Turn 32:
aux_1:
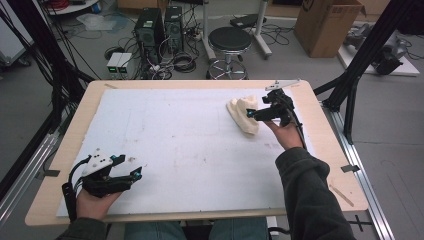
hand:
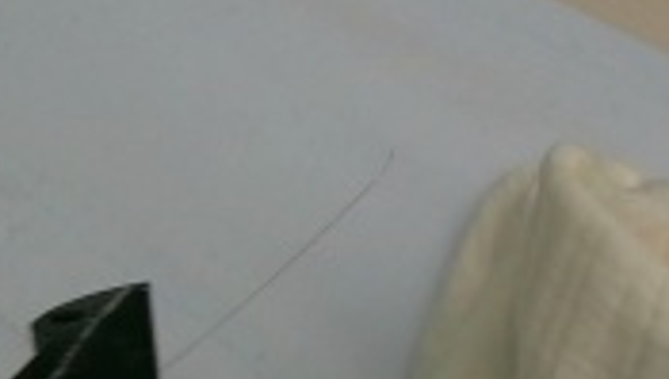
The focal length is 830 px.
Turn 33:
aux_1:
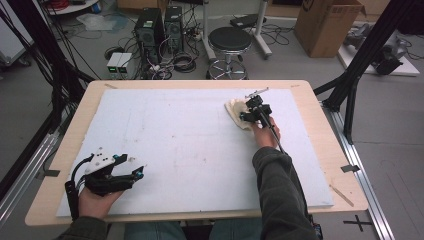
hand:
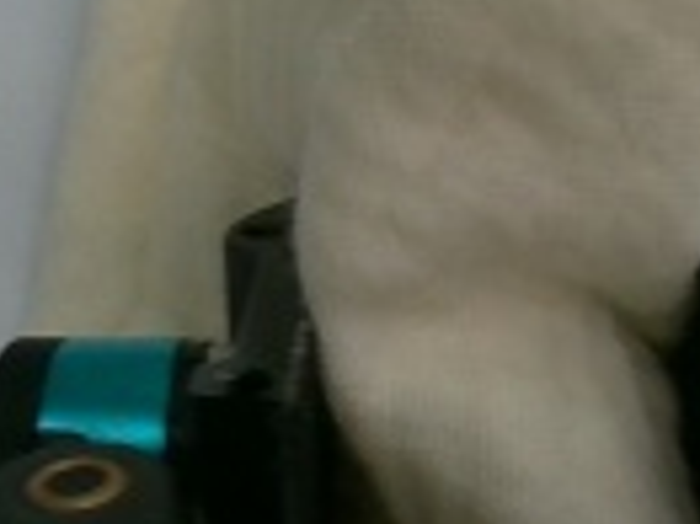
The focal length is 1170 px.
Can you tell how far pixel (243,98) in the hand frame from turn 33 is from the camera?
About 4.7 inches
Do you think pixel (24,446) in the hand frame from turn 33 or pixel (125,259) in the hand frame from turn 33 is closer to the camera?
Pixel (24,446) in the hand frame from turn 33
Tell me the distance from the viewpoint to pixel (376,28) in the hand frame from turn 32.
About 13.6 inches
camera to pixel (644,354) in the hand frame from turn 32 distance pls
About 6.2 inches
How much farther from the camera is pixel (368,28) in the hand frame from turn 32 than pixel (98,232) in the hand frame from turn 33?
8.9 inches
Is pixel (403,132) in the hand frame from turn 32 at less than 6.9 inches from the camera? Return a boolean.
False
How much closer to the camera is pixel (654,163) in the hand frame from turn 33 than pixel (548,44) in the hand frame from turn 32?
9.7 inches
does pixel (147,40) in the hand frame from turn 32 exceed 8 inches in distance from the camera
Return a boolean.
True
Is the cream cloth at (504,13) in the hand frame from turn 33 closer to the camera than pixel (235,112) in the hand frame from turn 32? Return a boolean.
True
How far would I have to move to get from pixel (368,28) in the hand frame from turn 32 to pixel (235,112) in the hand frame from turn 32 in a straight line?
About 2.7 inches
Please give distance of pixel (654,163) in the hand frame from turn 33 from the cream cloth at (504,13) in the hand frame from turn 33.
About 0.6 inches
